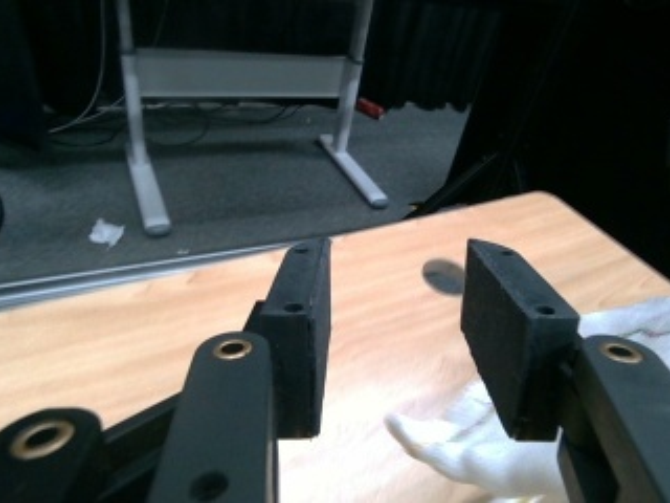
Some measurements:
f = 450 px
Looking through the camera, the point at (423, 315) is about 0.38 m away.
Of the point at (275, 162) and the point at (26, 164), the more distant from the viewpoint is the point at (275, 162).
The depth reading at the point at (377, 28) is 2.04 m.
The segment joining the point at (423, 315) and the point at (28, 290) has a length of 1.04 m.
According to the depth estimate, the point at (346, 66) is 1.62 m from the camera.
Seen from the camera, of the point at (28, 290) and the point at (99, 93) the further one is the point at (99, 93).
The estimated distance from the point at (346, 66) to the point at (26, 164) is 1.10 m.
